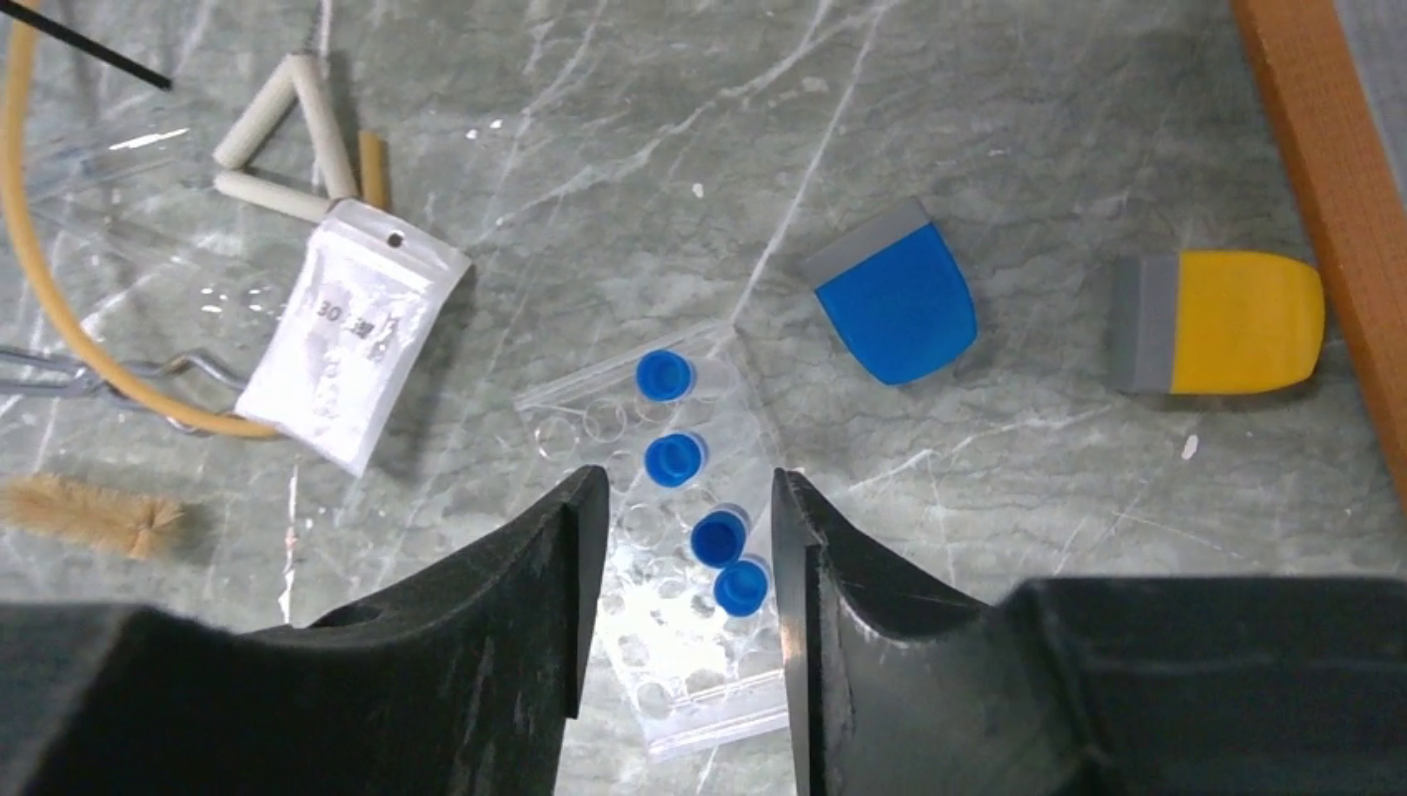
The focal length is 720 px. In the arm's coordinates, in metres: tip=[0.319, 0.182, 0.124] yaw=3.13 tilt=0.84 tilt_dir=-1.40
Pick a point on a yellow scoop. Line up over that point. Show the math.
Yellow scoop: pixel (1228, 324)
Where the gripper would land: (767, 432)
Error right in the picture ≈ 0.141 m
Error up in the picture ≈ 0.036 m
Picture right, in the arm's axes = (cos(yaw), sin(yaw)) = (cos(3.13), sin(3.13)) = (-1.000, 0.012)
Picture up, in the arm's axes = (-sin(yaw), cos(yaw)) = (-0.012, -1.000)
Move = error right × picture right + error up × picture up = 0.141 × (-1.000, 0.012) + 0.036 × (-0.012, -1.000) = (-0.141, -0.034) m
Target = tip + move = (0.319, 0.182) + (-0.141, -0.034) = (0.178, 0.148) m
Length of the move = √((-0.141)² + (-0.034)²) = 0.145 m
Lined up before moving (within 0.02 m)? 0.145 ≥ 0.02, so no
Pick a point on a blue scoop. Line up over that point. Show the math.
Blue scoop: pixel (896, 299)
Where the gripper would land: (767, 432)
Error right in the picture ≈ 0.044 m
Error up in the picture ≈ 0.045 m
Picture right, in the arm's axes = (cos(yaw), sin(yaw)) = (cos(3.13), sin(3.13)) = (-1.000, 0.012)
Picture up, in the arm's axes = (-sin(yaw), cos(yaw)) = (-0.012, -1.000)
Move = error right × picture right + error up × picture up = 0.044 × (-1.000, 0.012) + 0.045 × (-0.012, -1.000) = (-0.045, -0.044) m
Target = tip + move = (0.319, 0.182) + (-0.045, -0.044) = (0.274, 0.138) m
Length of the move = √((-0.045)² + (-0.044)²) = 0.063 m
Lined up before moving (within 0.02 m)? 0.063 ≥ 0.02, so no
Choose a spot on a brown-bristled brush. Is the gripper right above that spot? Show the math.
Brown-bristled brush: pixel (92, 514)
Where the gripper would land: (767, 432)
Error right in the picture ≈ -0.287 m
Error up in the picture ≈ -0.038 m
Picture right, in the arm's axes = (cos(yaw), sin(yaw)) = (cos(3.13), sin(3.13)) = (-1.000, 0.012)
Picture up, in the arm's axes = (-sin(yaw), cos(yaw)) = (-0.012, -1.000)
Move = error right × picture right + error up × picture up = -0.287 × (-1.000, 0.012) + (-0.038) × (-0.012, -1.000) = (0.287, 0.035) m
Target = tip + move = (0.319, 0.182) + (0.287, 0.035) = (0.606, 0.217) m
Length of the move = √(0.287² + 0.035²) = 0.289 m
Lined up (within 0.02 m)? 0.289 ≥ 0.02, so no
